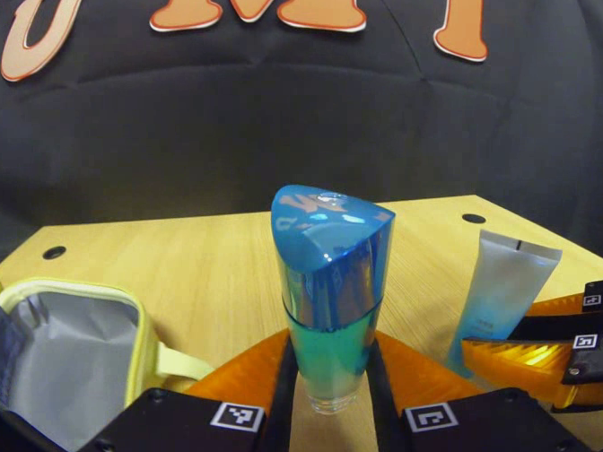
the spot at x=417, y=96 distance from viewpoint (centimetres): 51.3
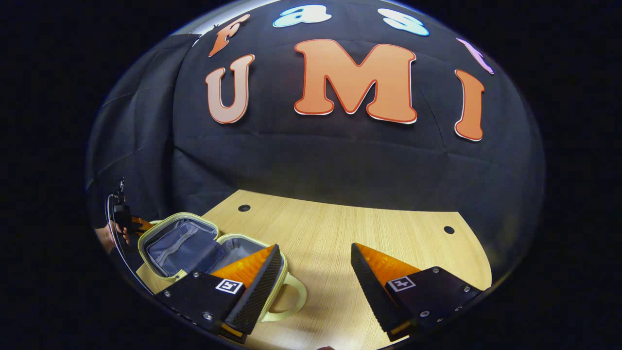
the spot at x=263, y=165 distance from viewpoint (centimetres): 56.8
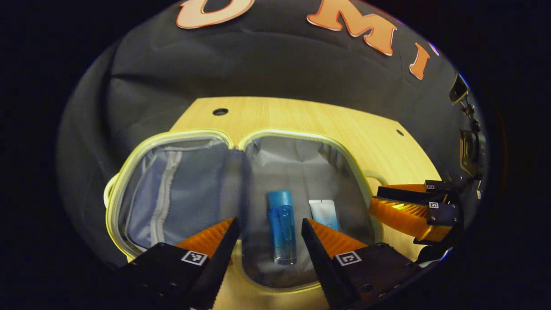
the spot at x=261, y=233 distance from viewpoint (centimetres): 19.7
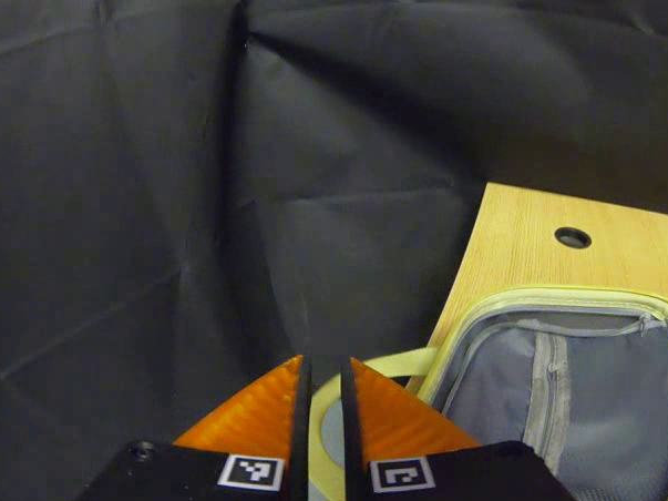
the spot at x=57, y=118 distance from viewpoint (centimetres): 29.6
